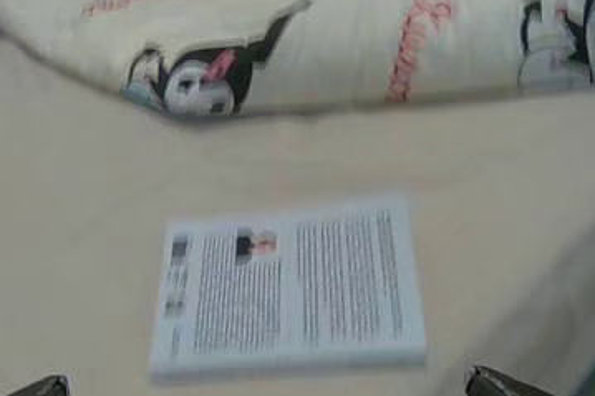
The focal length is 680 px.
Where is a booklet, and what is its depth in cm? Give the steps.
Position in the image: (289, 289)
Endpoints: (160, 294), (416, 278)
Span in pixels = √((416 - 160)² + (294 - 278)²) = 256 px
Physical span ≈ 19.8 cm
Distance from the camera = focal length × physical span / span in pixels = 680 × 19.8 / 256 = 52.6 cm
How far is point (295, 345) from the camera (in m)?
0.494
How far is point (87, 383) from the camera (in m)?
0.525
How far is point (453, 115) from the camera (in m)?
0.671
